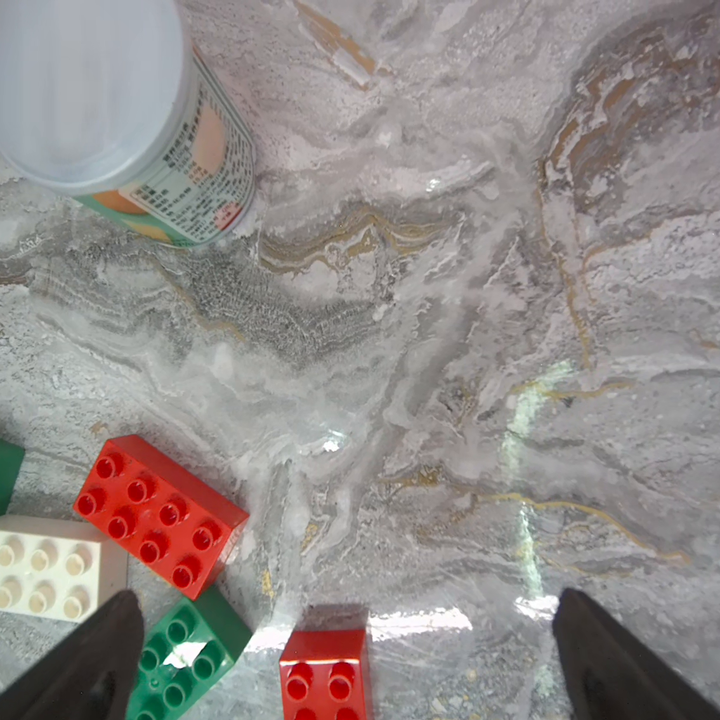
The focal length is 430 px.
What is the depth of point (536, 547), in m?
0.169
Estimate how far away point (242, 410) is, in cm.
18.8
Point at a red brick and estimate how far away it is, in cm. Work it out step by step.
Position in the image: (325, 693)
Opposite edges: (282, 698), (367, 694)
Size in pixels = √((367 − 282)² + (698 − 694)²) = 85 px
Physical size ≈ 3.1 cm
Depth = focal length × physical size ÷ size in pixels = 430 × 3.1 ÷ 85 = 15.7 cm
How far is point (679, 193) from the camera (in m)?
0.165
